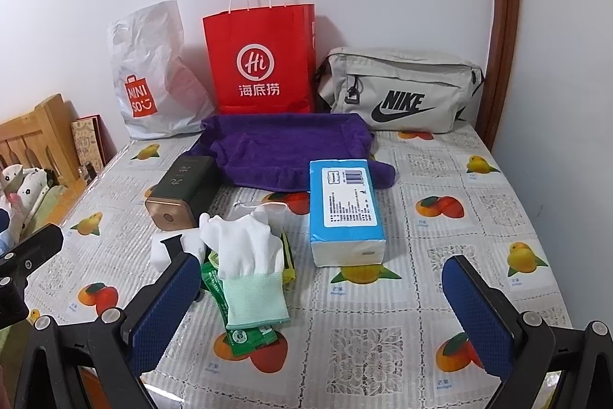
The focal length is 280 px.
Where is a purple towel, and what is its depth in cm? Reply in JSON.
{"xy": [268, 153], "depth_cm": 55.9}
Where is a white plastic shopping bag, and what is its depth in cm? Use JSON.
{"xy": [160, 96], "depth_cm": 54.0}
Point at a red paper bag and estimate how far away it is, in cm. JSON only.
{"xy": [260, 51], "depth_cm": 55.9}
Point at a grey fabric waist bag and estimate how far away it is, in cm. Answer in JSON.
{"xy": [396, 90], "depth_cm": 57.8}
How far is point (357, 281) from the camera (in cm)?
33.4
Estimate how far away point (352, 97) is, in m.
0.606
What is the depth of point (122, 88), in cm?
54.5
